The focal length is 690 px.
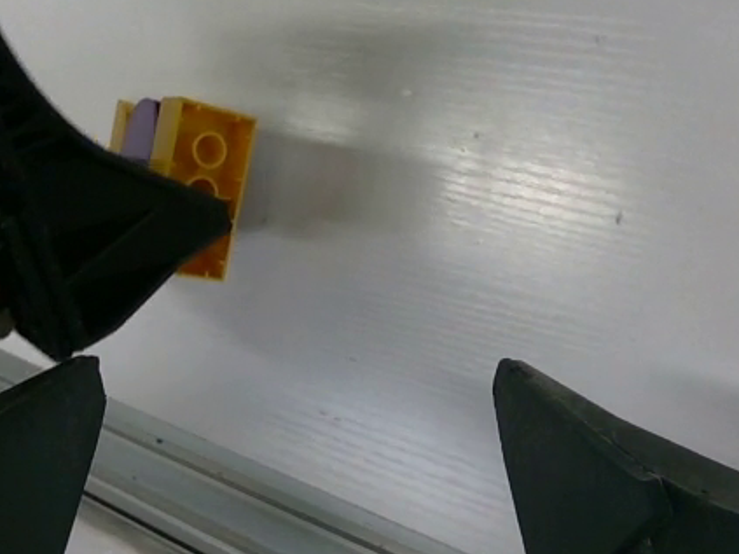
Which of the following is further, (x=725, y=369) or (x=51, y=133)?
(x=725, y=369)

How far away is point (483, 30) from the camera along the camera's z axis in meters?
0.261

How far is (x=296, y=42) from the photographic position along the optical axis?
29.6 cm

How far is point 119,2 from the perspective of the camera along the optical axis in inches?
13.47

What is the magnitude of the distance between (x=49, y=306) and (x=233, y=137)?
0.319ft

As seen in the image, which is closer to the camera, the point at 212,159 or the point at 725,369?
the point at 725,369

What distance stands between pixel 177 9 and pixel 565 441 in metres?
0.294

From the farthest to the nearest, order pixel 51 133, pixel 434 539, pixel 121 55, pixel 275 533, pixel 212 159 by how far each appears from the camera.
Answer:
pixel 121 55 → pixel 275 533 → pixel 434 539 → pixel 212 159 → pixel 51 133

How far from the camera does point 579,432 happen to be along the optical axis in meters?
0.103

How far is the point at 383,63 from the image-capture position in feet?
0.914

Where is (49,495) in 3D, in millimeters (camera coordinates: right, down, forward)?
(-57, 39, 117)

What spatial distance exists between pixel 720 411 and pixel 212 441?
213mm

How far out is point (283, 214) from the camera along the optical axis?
0.985 feet

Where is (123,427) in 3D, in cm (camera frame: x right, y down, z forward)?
(-12.9, 7.9, 35.0)

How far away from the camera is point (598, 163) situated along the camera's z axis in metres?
0.244

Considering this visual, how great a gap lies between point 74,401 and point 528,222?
0.576 feet

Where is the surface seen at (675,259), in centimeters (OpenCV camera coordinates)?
(10.1, -0.6, 23.4)

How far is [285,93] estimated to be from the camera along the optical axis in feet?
0.981

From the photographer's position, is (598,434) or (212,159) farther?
(212,159)

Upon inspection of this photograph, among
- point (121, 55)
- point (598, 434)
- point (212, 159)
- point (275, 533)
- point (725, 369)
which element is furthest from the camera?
point (121, 55)

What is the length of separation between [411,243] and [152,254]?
0.102 m

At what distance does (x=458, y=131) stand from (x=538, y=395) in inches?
6.40

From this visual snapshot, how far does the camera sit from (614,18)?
9.49 inches
